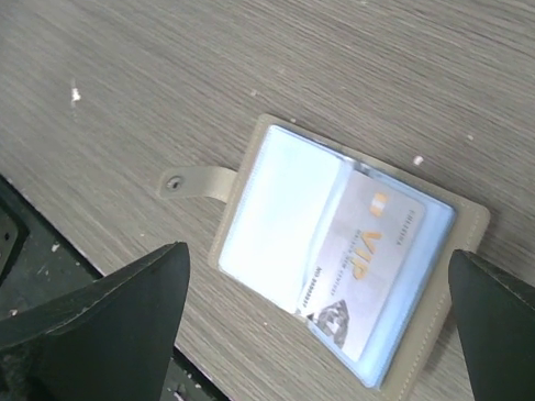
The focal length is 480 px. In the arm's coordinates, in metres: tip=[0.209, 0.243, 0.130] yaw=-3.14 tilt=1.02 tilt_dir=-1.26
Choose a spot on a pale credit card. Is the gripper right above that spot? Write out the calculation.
Pale credit card: pixel (377, 214)
Going straight down, the gripper lands at: (395, 251)
Offset right in the picture ≈ -0.012 m
Offset up in the picture ≈ 0.018 m
Picture right, in the arm's axes = (cos(yaw), sin(yaw)) = (cos(-3.14), sin(-3.14)) = (-1.000, -0.002)
Picture up, in the arm's axes = (-sin(yaw), cos(yaw)) = (0.002, -1.000)
Move = offset right × picture right + offset up × picture up = -0.012 × (-1.000, -0.002) + 0.018 × (0.002, -1.000) = (0.012, -0.018) m
Target = tip + move = (0.209, 0.243) + (0.012, -0.018) = (0.221, 0.225) m
Distance to move = √(0.012² + (-0.018)²) = 0.022 m
Lined up (within 0.02 m)? 0.022 ≥ 0.02, so no
